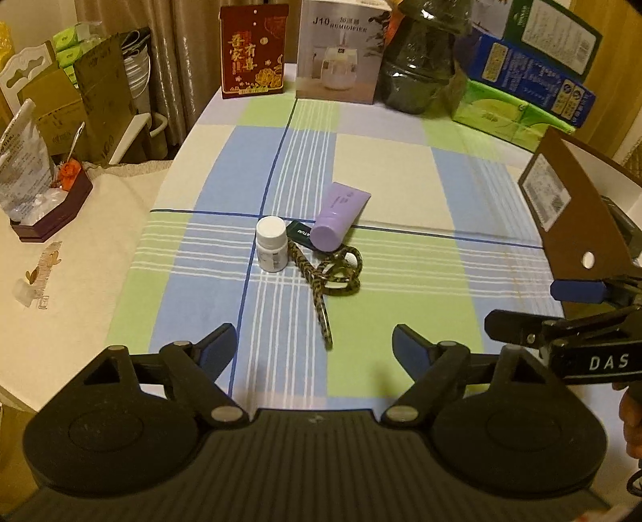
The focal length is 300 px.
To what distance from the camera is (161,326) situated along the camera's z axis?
0.734ft

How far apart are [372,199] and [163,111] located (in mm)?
1472

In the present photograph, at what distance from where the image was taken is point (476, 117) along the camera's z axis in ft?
1.452

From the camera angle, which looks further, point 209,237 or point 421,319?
point 209,237

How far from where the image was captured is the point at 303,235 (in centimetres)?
28.9

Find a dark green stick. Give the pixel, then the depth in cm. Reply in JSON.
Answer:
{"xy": [300, 234], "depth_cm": 29.0}

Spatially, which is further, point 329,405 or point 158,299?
point 158,299

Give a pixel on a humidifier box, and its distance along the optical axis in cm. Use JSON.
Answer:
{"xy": [341, 56], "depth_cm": 38.7}

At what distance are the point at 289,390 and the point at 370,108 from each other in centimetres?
44.2

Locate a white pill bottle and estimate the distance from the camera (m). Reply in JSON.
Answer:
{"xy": [272, 249], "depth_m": 0.242}

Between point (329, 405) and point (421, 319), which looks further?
point (421, 319)

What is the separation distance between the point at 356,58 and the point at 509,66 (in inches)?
10.50

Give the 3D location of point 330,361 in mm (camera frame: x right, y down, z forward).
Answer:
(12, 81, 223)

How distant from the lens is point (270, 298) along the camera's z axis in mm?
251

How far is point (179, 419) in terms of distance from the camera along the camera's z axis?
0.179 feet

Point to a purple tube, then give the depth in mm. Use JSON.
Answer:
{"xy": [339, 217], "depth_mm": 261}

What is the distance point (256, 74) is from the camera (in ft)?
1.345

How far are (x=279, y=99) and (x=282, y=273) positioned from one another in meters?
0.327

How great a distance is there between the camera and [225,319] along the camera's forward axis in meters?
0.235

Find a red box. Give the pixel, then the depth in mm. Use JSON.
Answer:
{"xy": [253, 52], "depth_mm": 374}

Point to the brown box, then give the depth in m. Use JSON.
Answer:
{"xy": [569, 224], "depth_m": 0.263}

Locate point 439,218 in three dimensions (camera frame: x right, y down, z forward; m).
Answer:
(0.144, -0.044, 0.323)

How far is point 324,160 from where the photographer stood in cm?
36.1
